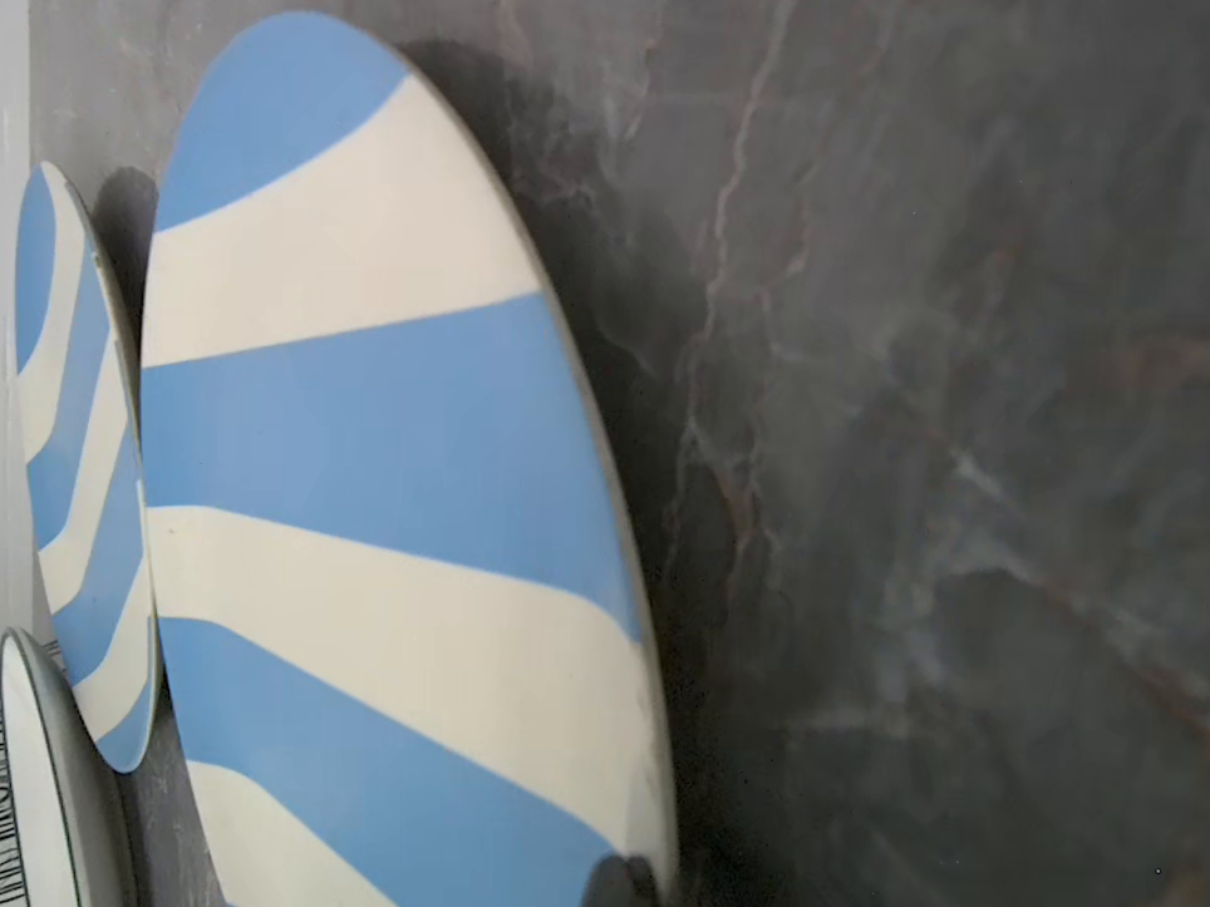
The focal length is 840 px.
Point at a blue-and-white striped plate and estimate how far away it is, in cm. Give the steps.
Location: (77, 383)
Endpoints: (58, 170), (104, 756)
Span in the image = √((104 - 58)² + (756 - 170)²) = 588 px
Physical span ≈ 19.8 cm
Depth = focal length × physical span / span in the image = 840 × 19.8 / 588 = 28.3 cm
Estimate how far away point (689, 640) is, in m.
0.10
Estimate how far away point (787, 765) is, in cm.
9.2
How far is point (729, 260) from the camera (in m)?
0.09
